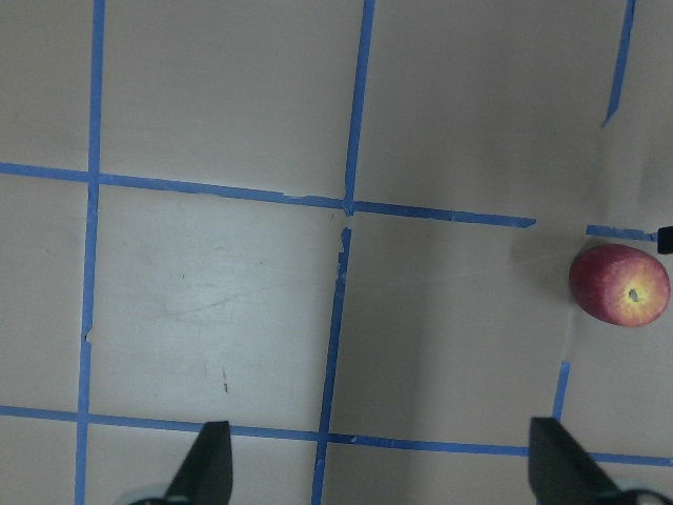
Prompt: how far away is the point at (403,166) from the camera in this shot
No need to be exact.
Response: 46 centimetres

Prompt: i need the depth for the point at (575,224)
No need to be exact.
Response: 48 centimetres

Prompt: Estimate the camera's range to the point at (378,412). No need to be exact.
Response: 50 centimetres

